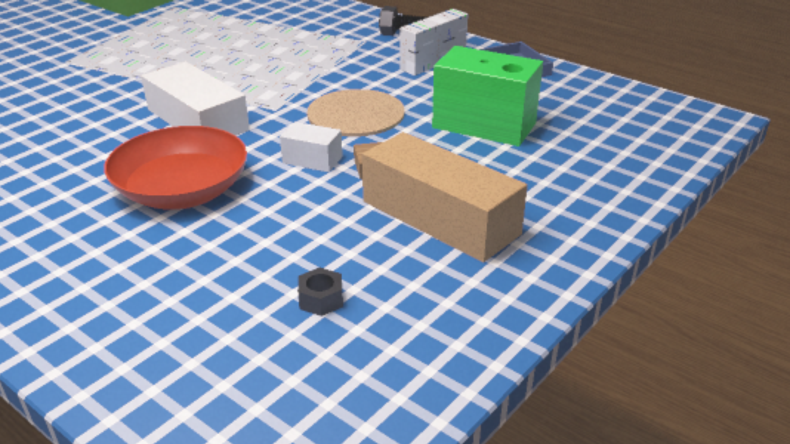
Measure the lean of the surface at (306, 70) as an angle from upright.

90°

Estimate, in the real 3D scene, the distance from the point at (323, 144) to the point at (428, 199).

13.7 centimeters

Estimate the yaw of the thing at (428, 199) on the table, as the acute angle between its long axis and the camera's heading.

48°

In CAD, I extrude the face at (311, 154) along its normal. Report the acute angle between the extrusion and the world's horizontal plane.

0°

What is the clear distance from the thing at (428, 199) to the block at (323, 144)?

5.9 centimeters

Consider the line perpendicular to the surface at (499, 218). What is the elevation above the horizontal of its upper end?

0°

